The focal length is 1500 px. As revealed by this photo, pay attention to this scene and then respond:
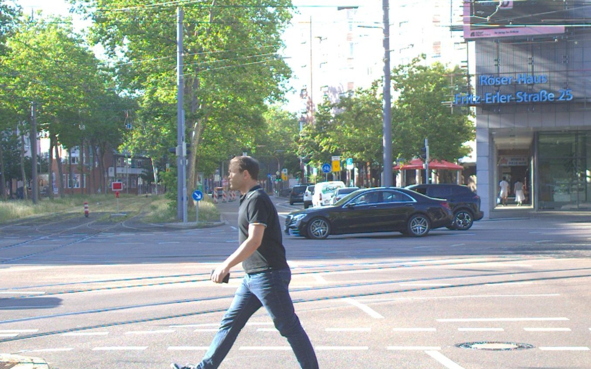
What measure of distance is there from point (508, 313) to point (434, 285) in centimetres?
513

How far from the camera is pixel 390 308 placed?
61.2 feet

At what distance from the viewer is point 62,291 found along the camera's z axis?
900 inches

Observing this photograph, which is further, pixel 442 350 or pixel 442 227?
pixel 442 227

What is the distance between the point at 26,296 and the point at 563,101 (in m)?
43.4

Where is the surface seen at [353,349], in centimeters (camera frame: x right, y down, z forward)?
(55, 156, 1426)

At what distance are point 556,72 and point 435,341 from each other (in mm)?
49845

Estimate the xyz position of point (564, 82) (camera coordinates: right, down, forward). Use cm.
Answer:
(1127, -426, 6290)

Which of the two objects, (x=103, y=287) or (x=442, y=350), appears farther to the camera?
(x=103, y=287)

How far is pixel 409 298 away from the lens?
2056cm

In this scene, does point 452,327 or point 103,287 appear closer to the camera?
point 452,327

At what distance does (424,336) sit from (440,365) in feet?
7.85

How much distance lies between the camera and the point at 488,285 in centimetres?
2317

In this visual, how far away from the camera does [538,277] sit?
81.3 feet

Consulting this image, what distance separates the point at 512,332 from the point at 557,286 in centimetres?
678

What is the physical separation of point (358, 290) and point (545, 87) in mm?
42547

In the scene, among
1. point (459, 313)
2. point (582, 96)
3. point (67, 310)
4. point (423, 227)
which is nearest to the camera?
point (459, 313)

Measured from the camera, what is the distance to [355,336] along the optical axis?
15.5 metres

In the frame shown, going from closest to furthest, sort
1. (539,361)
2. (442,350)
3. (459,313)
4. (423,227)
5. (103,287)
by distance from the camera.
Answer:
1. (539,361)
2. (442,350)
3. (459,313)
4. (103,287)
5. (423,227)

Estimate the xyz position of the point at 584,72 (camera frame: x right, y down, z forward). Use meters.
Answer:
(12.17, -4.69, 63.01)

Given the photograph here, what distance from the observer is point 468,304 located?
62.8 feet

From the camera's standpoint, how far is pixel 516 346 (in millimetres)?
14509

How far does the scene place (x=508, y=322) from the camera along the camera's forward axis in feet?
55.4
